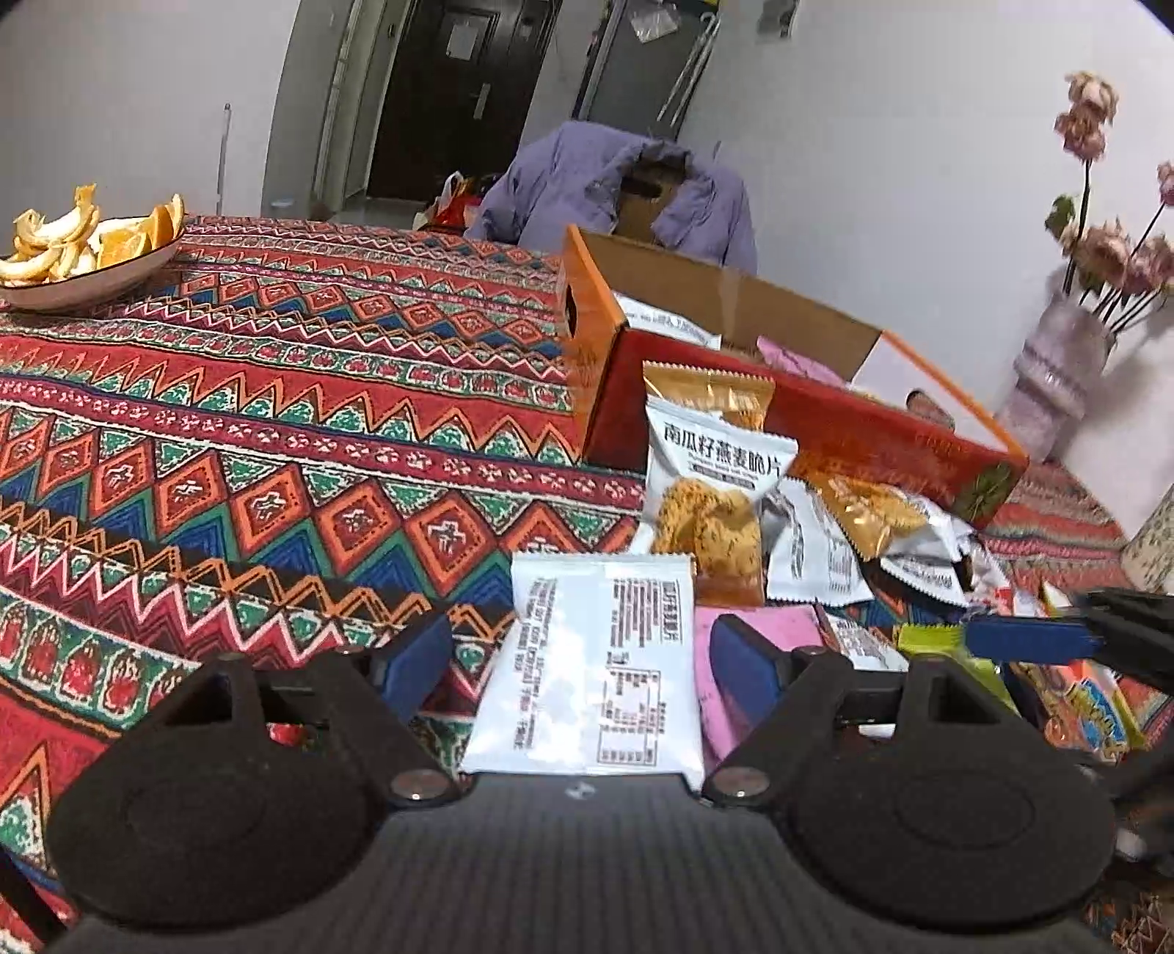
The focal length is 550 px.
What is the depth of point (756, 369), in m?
0.234
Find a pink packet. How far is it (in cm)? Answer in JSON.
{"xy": [792, 627], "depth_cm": 17.7}
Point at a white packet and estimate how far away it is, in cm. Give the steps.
Location: (593, 687)
Edge pixels: (499, 658), (694, 673)
Span in the image = √((694 - 499)² + (673 - 658)²) = 196 px
True span ≈ 5.6 cm
Depth = focal length · true span / span in the image = 550 · 5.6 / 196 = 15.7 cm
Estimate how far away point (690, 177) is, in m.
1.046
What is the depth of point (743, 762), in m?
0.062
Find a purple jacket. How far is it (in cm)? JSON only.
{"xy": [560, 180], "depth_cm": 103.5}
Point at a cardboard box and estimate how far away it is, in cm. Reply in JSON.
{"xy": [972, 465], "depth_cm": 28.8}
